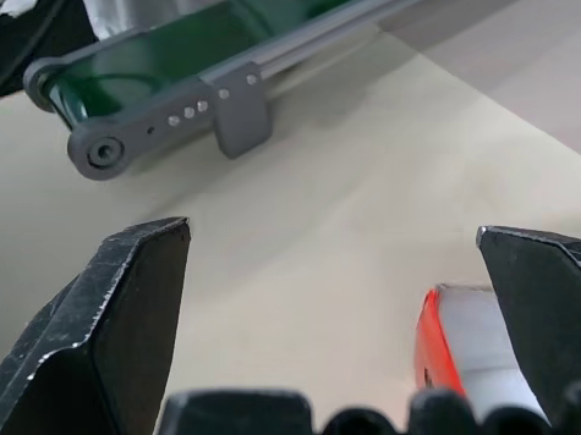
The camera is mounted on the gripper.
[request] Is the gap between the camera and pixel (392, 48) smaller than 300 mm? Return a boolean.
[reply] False
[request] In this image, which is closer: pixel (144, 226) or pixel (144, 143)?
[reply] pixel (144, 226)
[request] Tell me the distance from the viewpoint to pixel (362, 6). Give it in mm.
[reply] 393
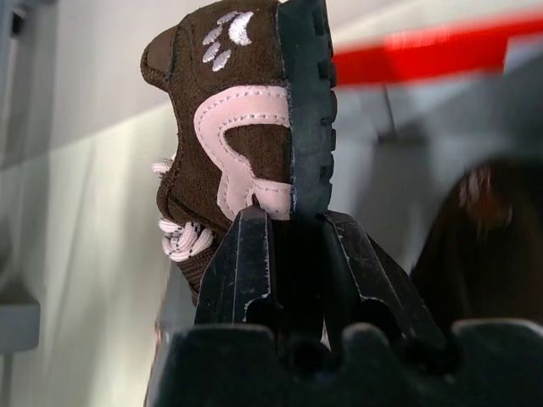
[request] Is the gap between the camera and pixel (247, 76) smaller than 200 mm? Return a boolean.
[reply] True
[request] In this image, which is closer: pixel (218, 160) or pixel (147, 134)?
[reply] pixel (218, 160)
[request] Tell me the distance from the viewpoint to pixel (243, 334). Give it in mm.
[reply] 58
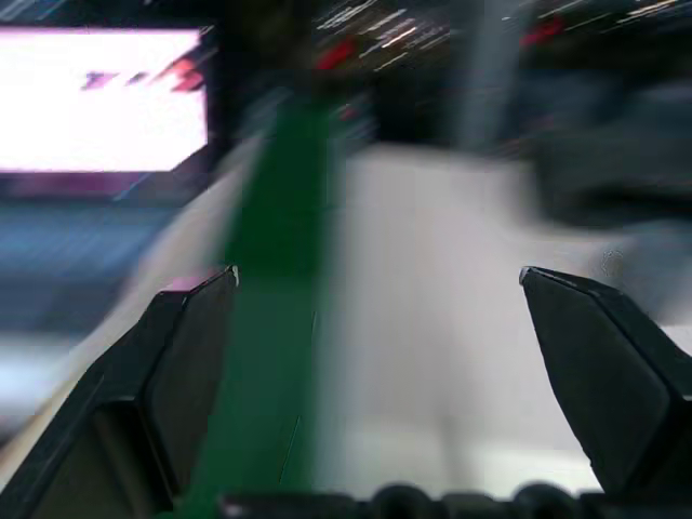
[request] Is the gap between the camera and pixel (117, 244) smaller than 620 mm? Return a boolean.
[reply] True
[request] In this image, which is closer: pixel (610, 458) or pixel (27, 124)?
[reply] pixel (610, 458)
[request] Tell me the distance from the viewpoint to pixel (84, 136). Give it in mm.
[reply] 494
